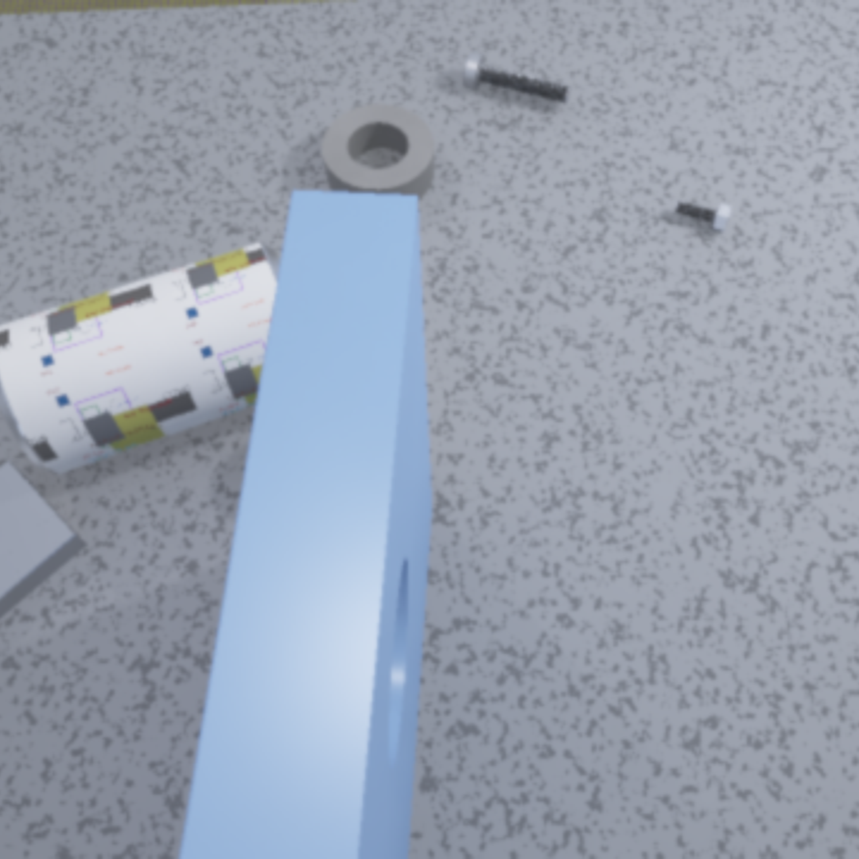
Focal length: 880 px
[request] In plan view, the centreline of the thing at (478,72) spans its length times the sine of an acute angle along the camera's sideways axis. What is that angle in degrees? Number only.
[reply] 68
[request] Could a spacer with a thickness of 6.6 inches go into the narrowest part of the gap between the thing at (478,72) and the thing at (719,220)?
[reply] no
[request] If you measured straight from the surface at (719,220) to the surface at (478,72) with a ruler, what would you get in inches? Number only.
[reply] 6.2
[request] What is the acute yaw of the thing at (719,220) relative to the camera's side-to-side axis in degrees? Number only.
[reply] 19
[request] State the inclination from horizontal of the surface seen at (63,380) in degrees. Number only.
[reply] 29
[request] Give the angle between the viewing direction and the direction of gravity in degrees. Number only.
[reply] 26
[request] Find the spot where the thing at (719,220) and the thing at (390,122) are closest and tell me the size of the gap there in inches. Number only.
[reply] 5.0
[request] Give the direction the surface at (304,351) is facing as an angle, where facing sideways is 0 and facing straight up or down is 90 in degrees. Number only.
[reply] 90
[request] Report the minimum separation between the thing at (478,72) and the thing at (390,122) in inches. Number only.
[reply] 1.7
